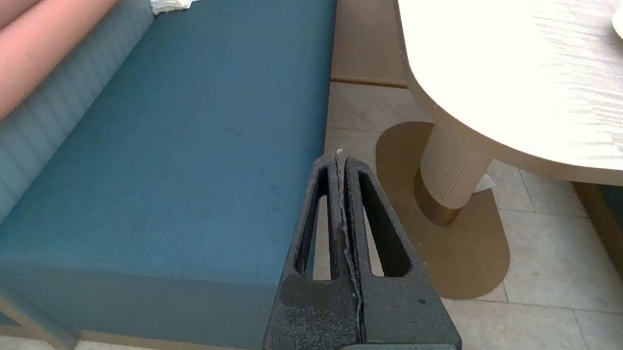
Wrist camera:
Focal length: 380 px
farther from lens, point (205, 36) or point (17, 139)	Point (205, 36)
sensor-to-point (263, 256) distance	57.8 cm
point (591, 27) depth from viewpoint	53.2 cm
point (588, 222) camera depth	127.6 cm
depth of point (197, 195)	64.2 cm
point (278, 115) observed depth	79.3 cm
